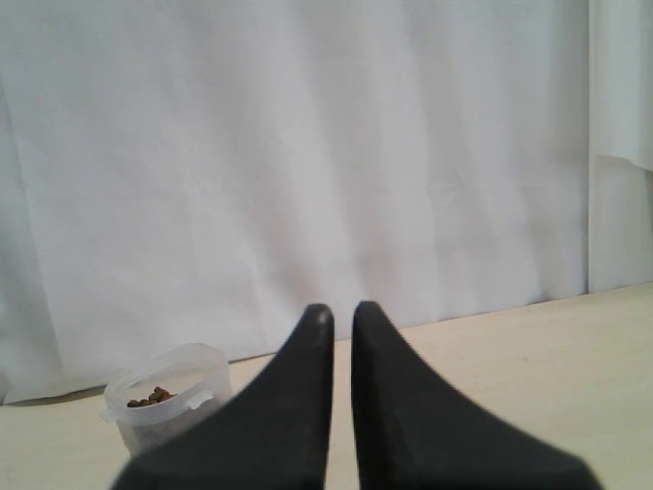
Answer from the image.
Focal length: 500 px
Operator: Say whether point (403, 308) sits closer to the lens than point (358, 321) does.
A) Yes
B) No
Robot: B
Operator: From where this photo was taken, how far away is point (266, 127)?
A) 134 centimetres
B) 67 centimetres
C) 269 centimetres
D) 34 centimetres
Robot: B
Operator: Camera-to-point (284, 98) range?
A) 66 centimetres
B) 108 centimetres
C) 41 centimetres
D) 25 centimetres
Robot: A
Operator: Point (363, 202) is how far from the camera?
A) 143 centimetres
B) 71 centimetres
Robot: B
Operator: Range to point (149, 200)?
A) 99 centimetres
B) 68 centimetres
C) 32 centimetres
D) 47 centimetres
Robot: B
